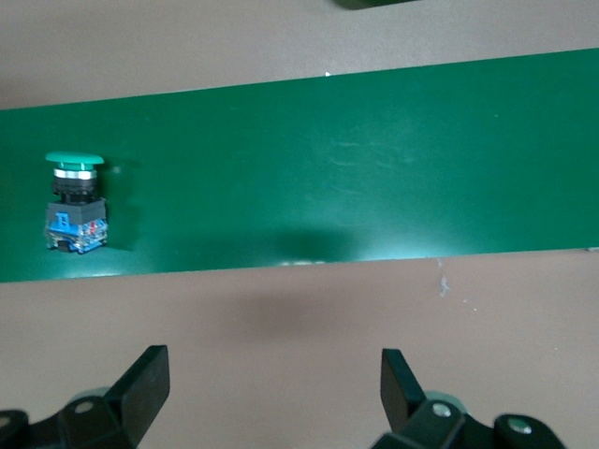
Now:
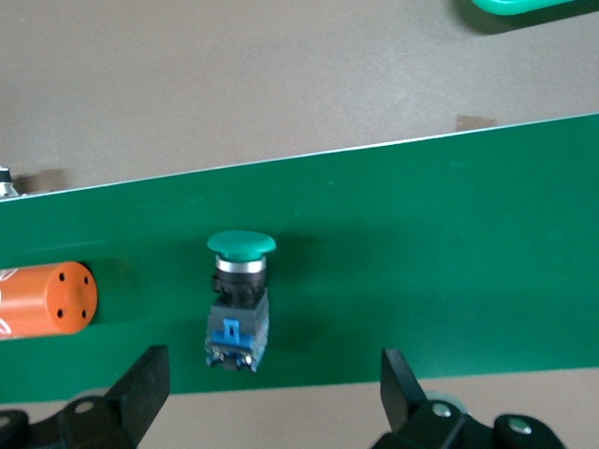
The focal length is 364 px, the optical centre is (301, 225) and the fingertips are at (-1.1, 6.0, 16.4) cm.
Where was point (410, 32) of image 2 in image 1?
[292, 4]
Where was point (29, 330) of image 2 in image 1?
out of view
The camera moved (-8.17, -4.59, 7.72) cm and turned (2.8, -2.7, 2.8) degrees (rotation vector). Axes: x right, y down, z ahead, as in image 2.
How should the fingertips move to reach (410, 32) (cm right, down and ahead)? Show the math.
In image 1: (292, 4)
Lens distortion: small
With the camera's turn undone = (292, 4) rotated by (-2.8, 2.7, -2.8) degrees = (299, 28)
Parallax in x = 299 - 410 = -111 px
Pixels from centre = 299 - 301 = -2 px
Depth = (focal length * move right - pixels from centre * move ahead) / parallax = (364 * (-8.17) - (-2) * 7.72) / (-111) = (-2973.88 - (-15.44)) / (-111) = -2958.44 / (-111) = 26.7 cm
Right of the camera: about 8.0 cm
Down from the camera: about -14.5 cm
From the fingertips = (right, down, depth) - fingertips = (8.0, -14.5, 26.7) - (-1.1, 6.0, 16.4) = (9.1, -20.5, 10.3) cm
Between the fingers? no
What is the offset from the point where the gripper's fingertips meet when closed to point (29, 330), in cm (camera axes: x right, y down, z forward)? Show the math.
In image 1: out of view, so can't triangulate
Estimated depth: about 21.4 cm
Right of the camera: about -16.3 cm
Down from the camera: about 6.3 cm
From the fingertips = (right, down, depth) - fingertips = (-16.3, 6.3, 21.4) - (-1.1, 6.0, 16.4) = (-15.2, 0.3, 5.0) cm
Between the fingers? no
